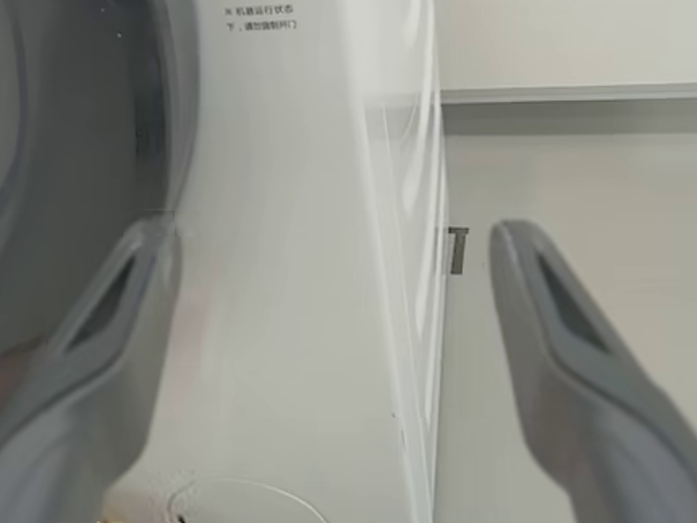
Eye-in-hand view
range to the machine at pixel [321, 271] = 0.36m
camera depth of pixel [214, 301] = 0.38m
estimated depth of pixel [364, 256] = 0.35m
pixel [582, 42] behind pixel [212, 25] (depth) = 0.59m
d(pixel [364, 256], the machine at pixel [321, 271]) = 0.02m
